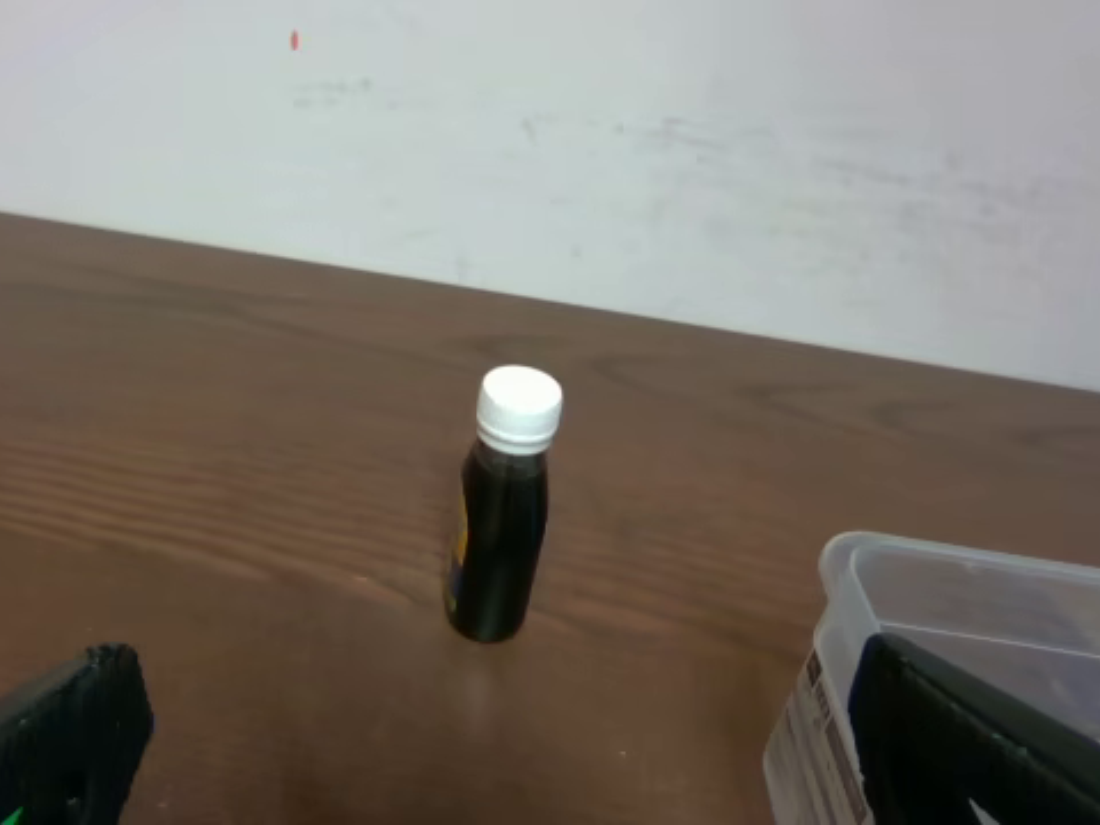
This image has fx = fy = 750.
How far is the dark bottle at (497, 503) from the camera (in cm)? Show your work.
True size ≈ 3.2 cm
Edge pixels: (462, 498), (546, 510)
Apparent size = √((546 − 462)² + (510 − 498)²) = 85 px
Distance from the camera = focal length × true size / apparent size = 750 × 3.2 / 85 = 28.2 cm
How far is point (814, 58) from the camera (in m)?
0.506
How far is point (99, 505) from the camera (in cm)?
34.8
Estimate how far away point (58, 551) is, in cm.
32.1
